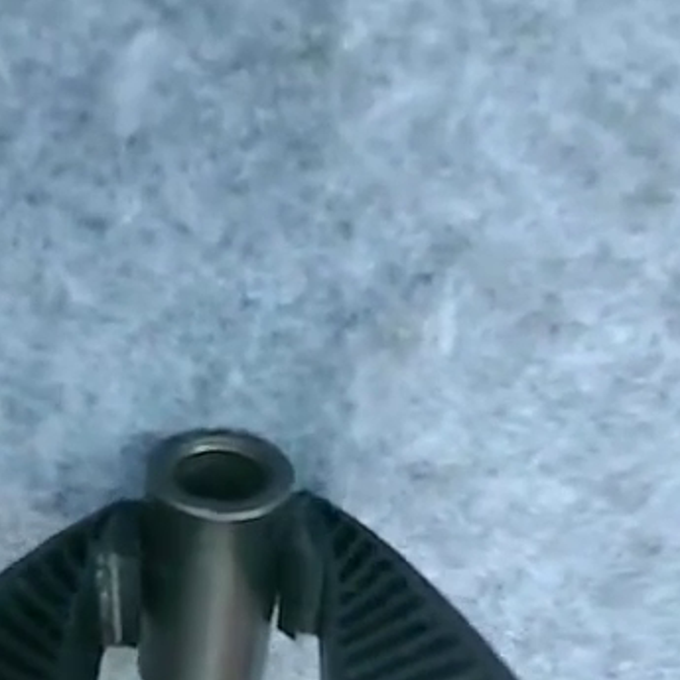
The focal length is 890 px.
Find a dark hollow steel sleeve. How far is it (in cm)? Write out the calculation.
Location: (205, 631)
Edge pixels: (142, 564), (277, 578)
Apparent size = √((277 − 142)² + (578 − 564)²) = 136 px
True size ≈ 1.7 cm
Distance = focal length × true size / apparent size = 890 × 1.7 / 136 = 11.1 cm
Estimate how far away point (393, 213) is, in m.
0.101
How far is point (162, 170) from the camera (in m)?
0.100
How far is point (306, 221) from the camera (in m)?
0.102
